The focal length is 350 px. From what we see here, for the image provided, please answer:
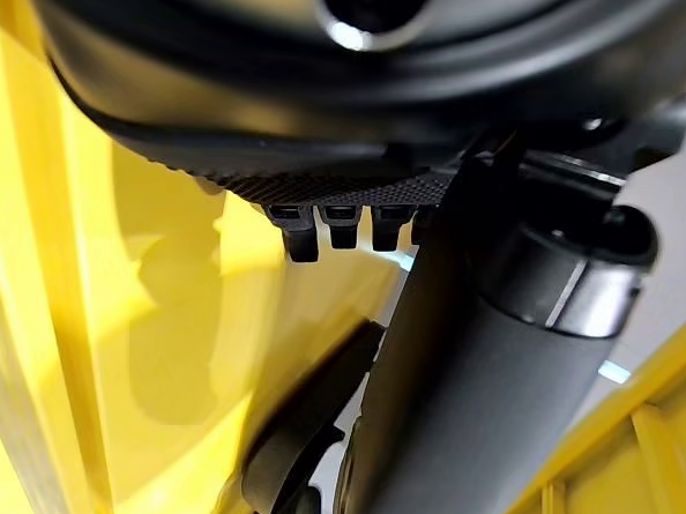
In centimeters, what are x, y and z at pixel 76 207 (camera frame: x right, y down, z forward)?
(-7.8, -1.4, 10.9)

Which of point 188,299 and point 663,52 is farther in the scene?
point 188,299

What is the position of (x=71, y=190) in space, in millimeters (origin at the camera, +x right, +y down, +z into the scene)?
(-77, -19, 106)

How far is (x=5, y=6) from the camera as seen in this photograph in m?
0.076

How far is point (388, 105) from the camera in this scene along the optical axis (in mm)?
47

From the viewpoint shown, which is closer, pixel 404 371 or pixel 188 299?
pixel 404 371

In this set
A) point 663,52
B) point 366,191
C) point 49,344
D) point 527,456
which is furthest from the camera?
point 49,344

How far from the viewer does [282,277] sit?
0.754 feet

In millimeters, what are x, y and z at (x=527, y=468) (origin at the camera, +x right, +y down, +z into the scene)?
(37, 42, 66)

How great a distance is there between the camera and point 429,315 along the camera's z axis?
0.062m

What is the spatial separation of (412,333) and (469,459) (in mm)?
27

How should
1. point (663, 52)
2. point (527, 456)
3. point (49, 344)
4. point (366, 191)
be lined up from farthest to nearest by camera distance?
point (49, 344)
point (366, 191)
point (527, 456)
point (663, 52)

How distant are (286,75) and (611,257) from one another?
51mm

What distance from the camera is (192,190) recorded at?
0.140 metres

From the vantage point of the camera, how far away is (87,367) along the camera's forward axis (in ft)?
0.466

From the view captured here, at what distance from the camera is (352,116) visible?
5.0cm

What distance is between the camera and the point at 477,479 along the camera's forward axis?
6.7 cm

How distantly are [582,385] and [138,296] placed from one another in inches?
5.89

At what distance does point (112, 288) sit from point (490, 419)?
0.434 feet

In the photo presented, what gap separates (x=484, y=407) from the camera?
2.34 inches

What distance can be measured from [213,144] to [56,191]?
0.071 m

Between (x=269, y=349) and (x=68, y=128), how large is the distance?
0.655 ft

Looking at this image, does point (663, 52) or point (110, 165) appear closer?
point (663, 52)
